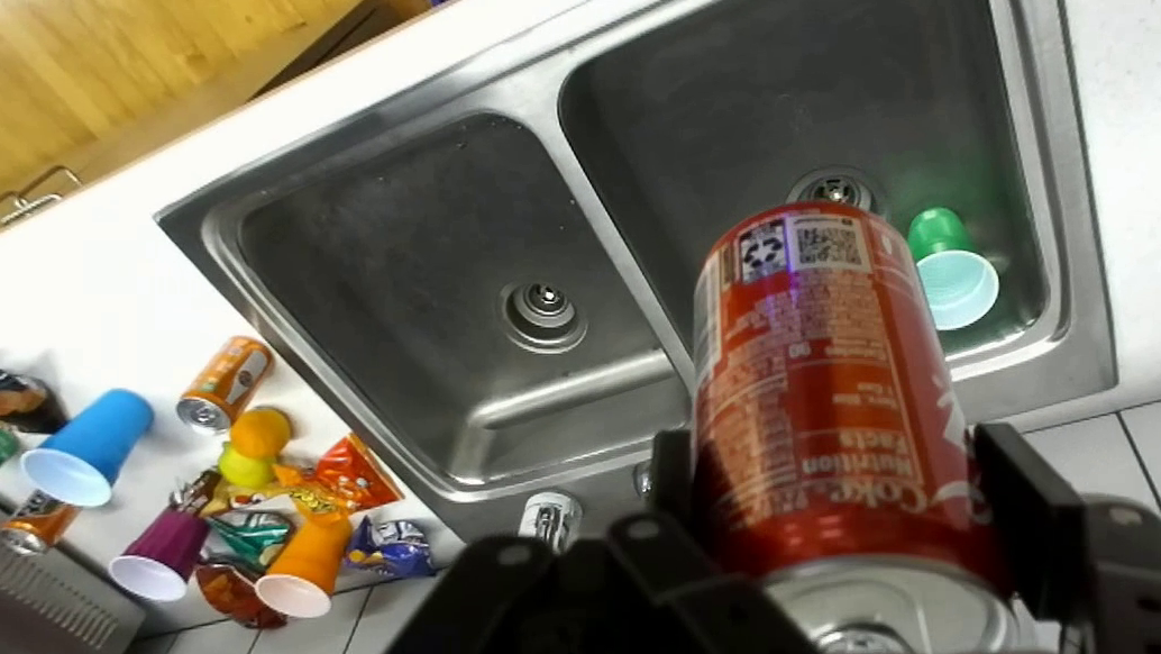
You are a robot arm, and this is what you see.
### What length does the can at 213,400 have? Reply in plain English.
I'd say 4.5 inches.

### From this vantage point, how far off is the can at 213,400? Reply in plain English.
Approximately 33.9 inches.

